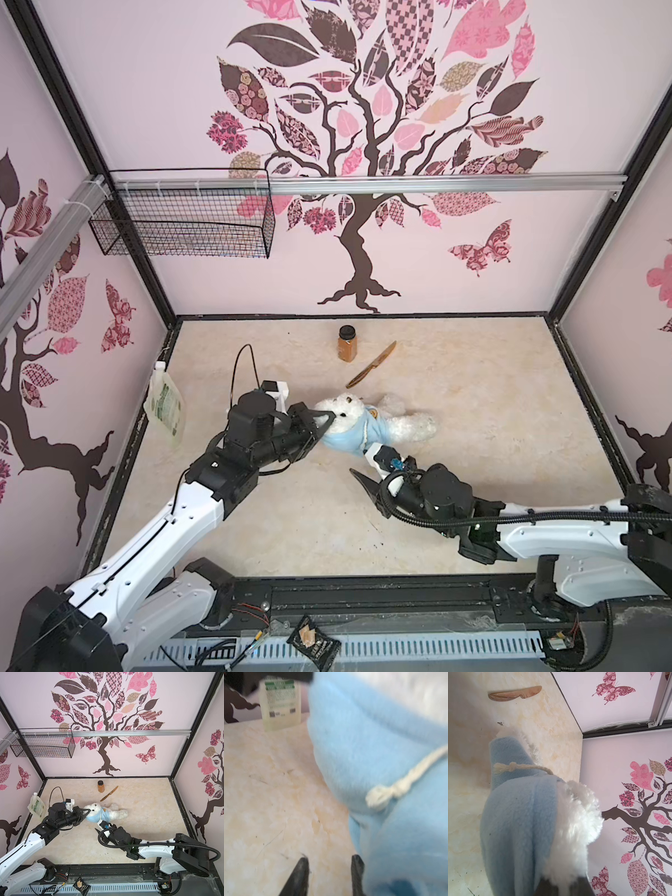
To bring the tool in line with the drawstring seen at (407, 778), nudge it right.
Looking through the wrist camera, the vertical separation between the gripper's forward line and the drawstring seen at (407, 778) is 0.055 m up.
